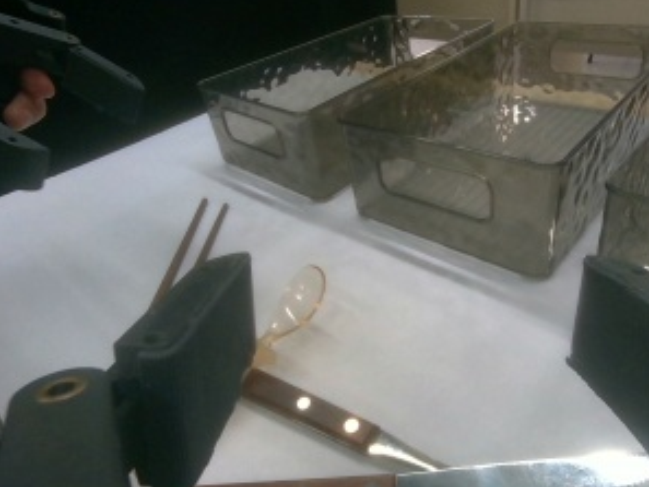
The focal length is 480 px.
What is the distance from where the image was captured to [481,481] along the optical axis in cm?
17.8

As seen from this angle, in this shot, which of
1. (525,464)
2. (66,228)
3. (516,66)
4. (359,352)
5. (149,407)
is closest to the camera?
(149,407)

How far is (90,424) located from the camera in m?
0.059

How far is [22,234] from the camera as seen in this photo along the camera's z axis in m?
0.436

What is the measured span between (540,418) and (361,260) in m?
0.150

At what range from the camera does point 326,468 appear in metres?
0.204

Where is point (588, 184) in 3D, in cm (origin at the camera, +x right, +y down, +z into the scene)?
(15.5, -3.5, 26.4)

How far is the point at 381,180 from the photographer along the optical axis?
317mm

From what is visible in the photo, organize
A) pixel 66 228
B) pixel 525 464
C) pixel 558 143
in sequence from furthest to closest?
pixel 66 228, pixel 558 143, pixel 525 464

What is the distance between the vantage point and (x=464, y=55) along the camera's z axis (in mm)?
399

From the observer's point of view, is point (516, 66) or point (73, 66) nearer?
point (73, 66)

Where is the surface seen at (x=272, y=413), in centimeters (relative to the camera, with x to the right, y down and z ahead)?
(-2.5, 8.3, 23.3)

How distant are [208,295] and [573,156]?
0.214 m

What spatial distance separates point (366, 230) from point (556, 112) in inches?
9.62

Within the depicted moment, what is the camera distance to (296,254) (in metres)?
0.336

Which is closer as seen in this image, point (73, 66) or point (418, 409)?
point (418, 409)

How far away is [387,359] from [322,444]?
0.181 ft

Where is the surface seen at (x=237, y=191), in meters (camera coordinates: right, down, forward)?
(-0.076, -0.046, 0.429)

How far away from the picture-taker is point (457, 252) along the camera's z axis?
0.990 feet

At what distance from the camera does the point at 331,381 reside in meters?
0.241

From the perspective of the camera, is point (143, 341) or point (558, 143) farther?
point (558, 143)

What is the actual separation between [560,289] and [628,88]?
0.855 ft

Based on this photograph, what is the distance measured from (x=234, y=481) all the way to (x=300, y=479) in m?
0.033
